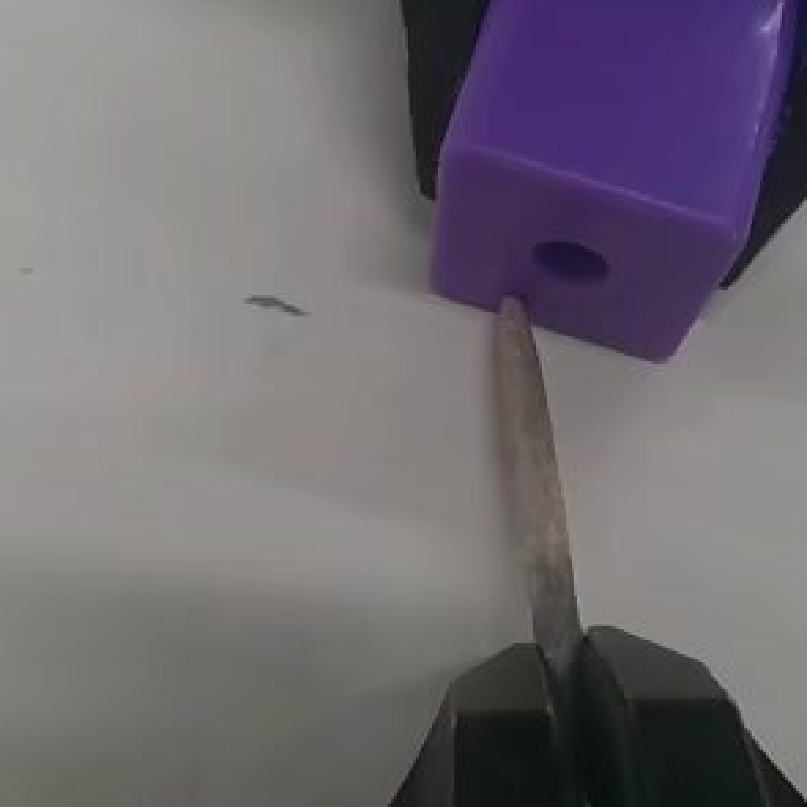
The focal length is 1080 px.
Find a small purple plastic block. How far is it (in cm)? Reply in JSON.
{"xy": [619, 102], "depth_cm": 10.0}
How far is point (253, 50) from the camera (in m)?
0.127
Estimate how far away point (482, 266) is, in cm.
11.3
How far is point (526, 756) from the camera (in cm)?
7.3
